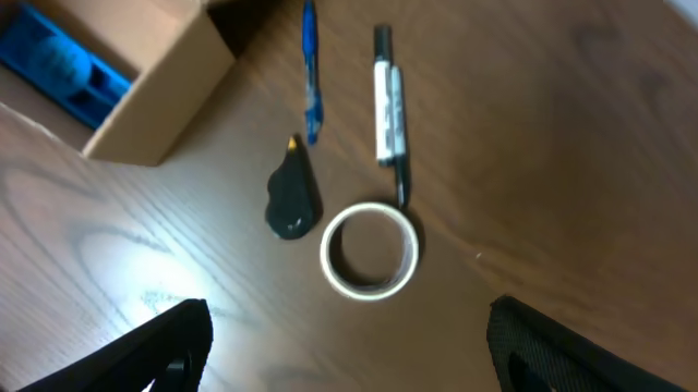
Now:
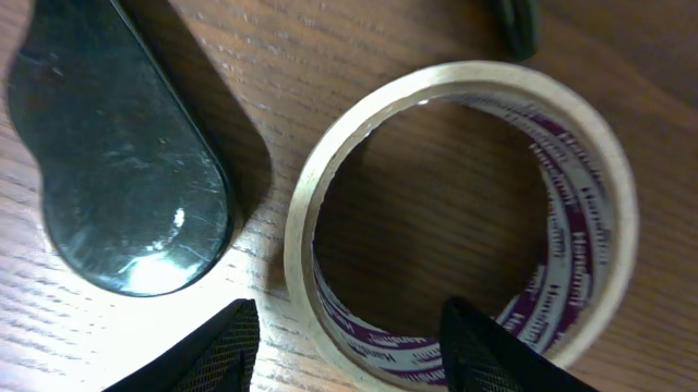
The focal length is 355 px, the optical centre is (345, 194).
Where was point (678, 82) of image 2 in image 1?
[451, 224]
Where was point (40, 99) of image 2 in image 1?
[277, 183]
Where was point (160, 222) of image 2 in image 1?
[294, 221]
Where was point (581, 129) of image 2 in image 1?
[406, 228]
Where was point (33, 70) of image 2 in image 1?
[278, 176]
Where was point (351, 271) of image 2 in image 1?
[337, 253]
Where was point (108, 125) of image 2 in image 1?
[290, 194]
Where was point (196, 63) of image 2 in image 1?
[312, 182]
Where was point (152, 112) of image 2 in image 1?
[301, 194]
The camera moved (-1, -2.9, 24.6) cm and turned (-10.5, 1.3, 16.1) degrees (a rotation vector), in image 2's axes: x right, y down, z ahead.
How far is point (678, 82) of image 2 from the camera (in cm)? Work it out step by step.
Same point in image 1: (451, 224)
Lens distortion: small
Corrected for the turn = (451, 224) rotated by (10.5, -1.3, -16.1) degrees = (438, 130)
Parallax in x = 438 - 678 = -240 px
Pixels from centre = 438 - 345 = 93 px
Depth = (focal length * move right - pixels from centre * move ahead) / parallax = (355 * (-1) - 93 * 24.6) / (-240) = (-355 - 2287.8) / (-240) = -2642.8 / (-240) = 11.0 cm
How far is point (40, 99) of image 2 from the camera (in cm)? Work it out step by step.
Same point in image 1: (277, 183)
Lens distortion: small
Corrected for the turn = (277, 183) rotated by (10.5, -1.3, -16.1) degrees = (258, 139)
Parallax in x = 258 - 40 = 218 px
Pixels from centre = 258 - 345 = -87 px
Depth = (focal length * move right - pixels from centre * move ahead) / parallax = (355 * (-1) - (-87) * 24.6) / 218 = (-355 - (-2140.2)) / 218 = 1785.2 / 218 = 8.2 cm
